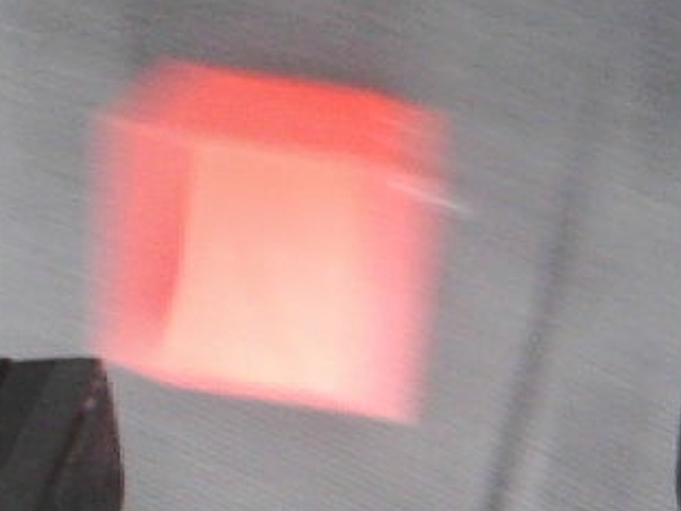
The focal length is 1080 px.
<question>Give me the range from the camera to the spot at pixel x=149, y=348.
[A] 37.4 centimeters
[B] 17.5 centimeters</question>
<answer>[B] 17.5 centimeters</answer>
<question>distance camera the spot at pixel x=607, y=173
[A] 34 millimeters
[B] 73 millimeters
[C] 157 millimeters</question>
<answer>[C] 157 millimeters</answer>
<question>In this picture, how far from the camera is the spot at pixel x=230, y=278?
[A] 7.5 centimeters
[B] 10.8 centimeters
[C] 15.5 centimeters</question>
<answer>[C] 15.5 centimeters</answer>
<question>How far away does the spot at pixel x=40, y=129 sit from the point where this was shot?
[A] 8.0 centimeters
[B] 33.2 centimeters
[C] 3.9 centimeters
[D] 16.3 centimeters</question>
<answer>[D] 16.3 centimeters</answer>
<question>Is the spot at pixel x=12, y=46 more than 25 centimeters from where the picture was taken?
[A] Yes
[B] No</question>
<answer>[B] No</answer>
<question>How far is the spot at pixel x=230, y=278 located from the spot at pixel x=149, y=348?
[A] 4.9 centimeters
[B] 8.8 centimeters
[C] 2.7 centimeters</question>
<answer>[C] 2.7 centimeters</answer>
